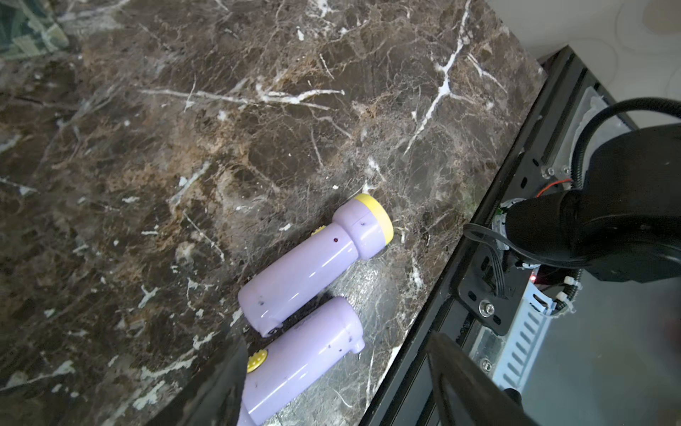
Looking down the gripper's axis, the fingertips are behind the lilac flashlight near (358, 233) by 89 mm.
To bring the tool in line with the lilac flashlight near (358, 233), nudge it right.
